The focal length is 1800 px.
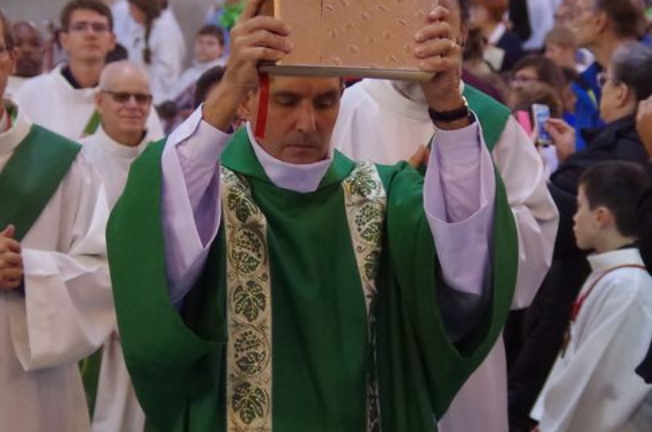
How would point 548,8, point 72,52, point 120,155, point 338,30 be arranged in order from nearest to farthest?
point 338,30, point 120,155, point 72,52, point 548,8

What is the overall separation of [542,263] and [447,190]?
5.31 ft

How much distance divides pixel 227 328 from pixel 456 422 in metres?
1.40

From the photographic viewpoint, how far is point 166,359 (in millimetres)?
4013

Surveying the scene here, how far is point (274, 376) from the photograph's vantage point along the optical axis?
4176mm

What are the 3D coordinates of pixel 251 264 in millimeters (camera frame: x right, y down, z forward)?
(-175, 114, 4210)

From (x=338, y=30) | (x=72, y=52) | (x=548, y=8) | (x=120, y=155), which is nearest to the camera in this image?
(x=338, y=30)

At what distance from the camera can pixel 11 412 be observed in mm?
5407

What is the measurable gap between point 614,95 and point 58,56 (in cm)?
927

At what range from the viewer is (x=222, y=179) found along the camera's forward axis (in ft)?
14.0

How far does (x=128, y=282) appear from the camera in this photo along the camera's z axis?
4055 millimetres

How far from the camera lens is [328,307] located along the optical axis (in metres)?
4.22

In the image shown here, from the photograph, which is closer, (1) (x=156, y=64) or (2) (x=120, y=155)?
(2) (x=120, y=155)

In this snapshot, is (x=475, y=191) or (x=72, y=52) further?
(x=72, y=52)

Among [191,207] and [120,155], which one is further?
[120,155]

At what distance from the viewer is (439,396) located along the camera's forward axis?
4323 millimetres

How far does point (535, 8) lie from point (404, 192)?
9.47 m

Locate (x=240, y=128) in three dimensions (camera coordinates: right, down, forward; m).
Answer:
(-0.21, -0.22, 4.47)

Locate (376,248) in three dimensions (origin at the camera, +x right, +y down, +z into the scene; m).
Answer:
(0.12, 0.08, 4.28)

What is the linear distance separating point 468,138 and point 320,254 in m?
0.46

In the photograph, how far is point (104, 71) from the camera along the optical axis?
295 inches

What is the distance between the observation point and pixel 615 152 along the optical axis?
6.71m

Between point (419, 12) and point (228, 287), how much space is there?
810 millimetres
